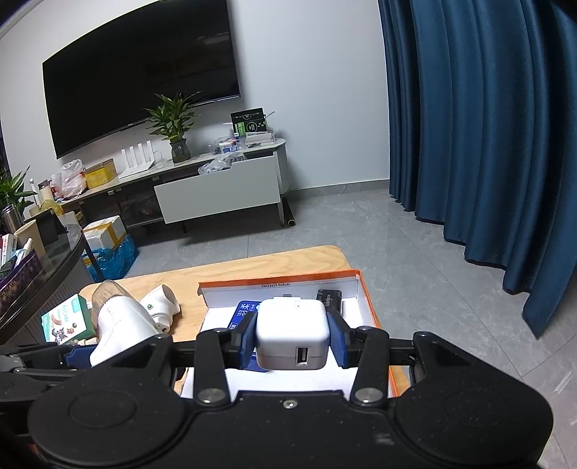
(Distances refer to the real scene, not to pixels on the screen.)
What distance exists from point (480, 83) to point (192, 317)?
1.24 m

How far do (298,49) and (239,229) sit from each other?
1.17 meters

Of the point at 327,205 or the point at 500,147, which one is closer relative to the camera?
the point at 500,147

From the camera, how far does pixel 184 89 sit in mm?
1291

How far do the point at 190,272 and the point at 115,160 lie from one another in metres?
1.56

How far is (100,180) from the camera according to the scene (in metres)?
1.36

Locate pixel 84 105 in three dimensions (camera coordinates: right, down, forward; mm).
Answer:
(-1373, -988, 1196)

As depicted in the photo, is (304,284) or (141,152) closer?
(304,284)

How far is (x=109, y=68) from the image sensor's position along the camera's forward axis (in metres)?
1.11

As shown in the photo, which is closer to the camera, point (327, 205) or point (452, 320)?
point (452, 320)

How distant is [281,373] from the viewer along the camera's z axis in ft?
0.92

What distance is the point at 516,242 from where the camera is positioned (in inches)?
28.81

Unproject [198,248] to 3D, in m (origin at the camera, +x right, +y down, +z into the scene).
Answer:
(-0.494, -0.025, 1.399)

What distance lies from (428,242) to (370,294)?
1.630 ft

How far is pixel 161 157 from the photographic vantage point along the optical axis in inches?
60.14

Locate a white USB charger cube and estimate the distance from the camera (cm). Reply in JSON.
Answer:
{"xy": [293, 330], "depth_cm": 11.3}

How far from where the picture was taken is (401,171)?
1.48 metres

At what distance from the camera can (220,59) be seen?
48.37 inches
